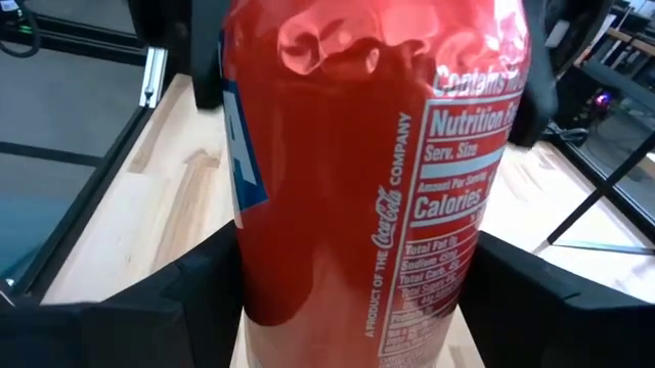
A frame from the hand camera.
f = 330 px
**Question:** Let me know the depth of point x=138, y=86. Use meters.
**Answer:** ~0.469 meters

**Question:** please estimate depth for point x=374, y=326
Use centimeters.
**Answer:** ~7.4 centimeters

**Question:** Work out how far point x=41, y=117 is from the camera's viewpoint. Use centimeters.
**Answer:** ~37.8 centimeters

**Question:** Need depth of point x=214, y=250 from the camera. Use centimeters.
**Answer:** ~8.1 centimeters

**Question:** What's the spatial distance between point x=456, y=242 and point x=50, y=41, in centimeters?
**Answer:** ~64.0 centimeters

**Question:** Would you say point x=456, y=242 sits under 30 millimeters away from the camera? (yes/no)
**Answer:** no

